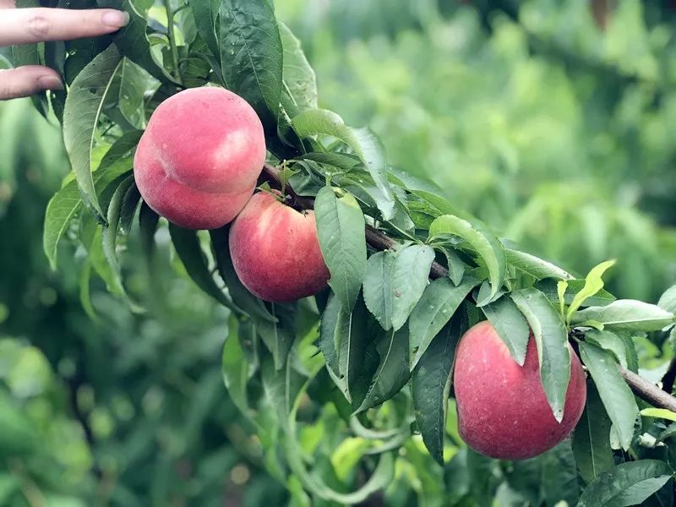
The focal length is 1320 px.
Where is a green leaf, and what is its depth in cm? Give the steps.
Pixel: (87, 117)
Edges: (99, 53), (100, 219)
Size in pixels = √((100 - 99)² + (219 - 53)²) = 166 px
Real size ≈ 8.9 cm
Distance from the camera = focal length · real size / size in pixels = 1320 · 8.9 / 166 = 70.8 cm
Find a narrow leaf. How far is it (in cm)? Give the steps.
Pixel: (547, 345)
Edges: (532, 289), (561, 419)
Size in pixels = √((561 - 532)² + (419 - 289)²) = 133 px
Real size ≈ 6.6 cm
Distance from the camera = focal length · real size / size in pixels = 1320 · 6.6 / 133 = 65.5 cm
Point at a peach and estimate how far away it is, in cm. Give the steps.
Pixel: (199, 158)
Edges: (174, 222), (226, 90)
Size in pixels = √((226 - 174)² + (222 - 90)²) = 142 px
Real size ≈ 7.4 cm
Distance from the camera = focal length · real size / size in pixels = 1320 · 7.4 / 142 = 68.8 cm
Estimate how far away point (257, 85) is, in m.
0.703
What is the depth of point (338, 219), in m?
0.665
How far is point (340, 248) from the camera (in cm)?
66.1
